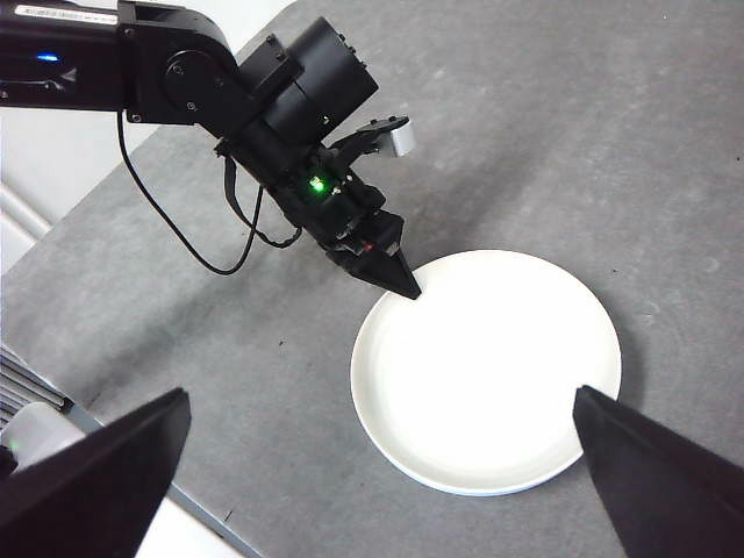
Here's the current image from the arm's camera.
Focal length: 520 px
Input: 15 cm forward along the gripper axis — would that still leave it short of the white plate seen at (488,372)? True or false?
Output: True.
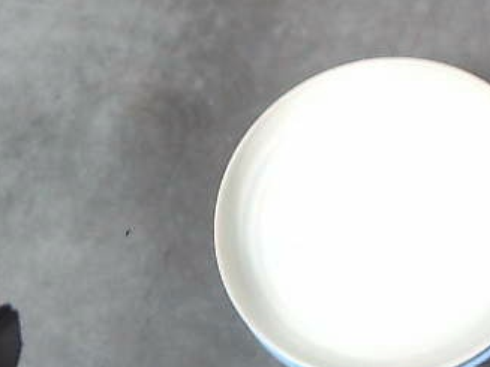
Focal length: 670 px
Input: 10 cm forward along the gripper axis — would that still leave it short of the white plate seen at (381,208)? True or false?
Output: True.
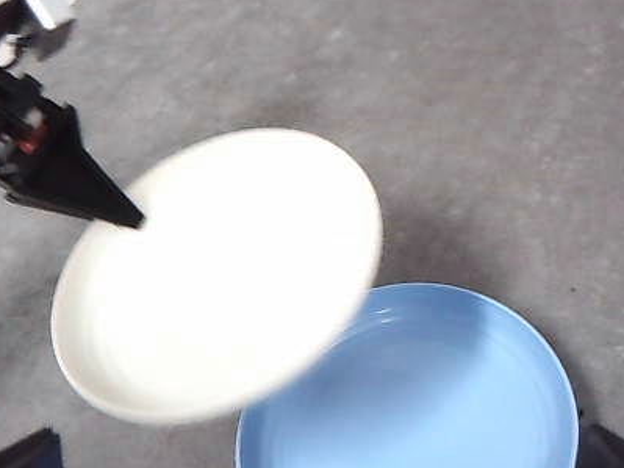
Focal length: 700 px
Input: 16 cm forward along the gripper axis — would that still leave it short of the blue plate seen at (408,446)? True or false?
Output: True.
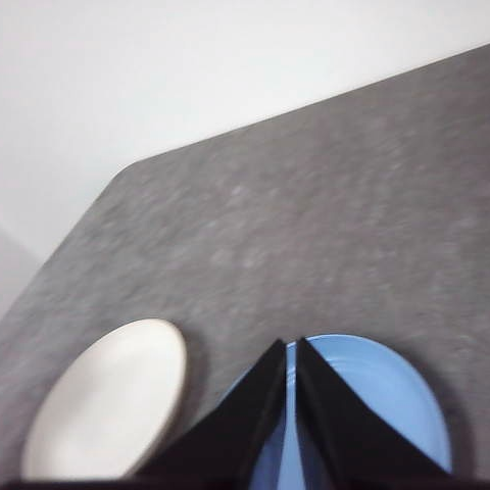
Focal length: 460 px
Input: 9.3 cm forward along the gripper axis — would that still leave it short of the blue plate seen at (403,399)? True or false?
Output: True.
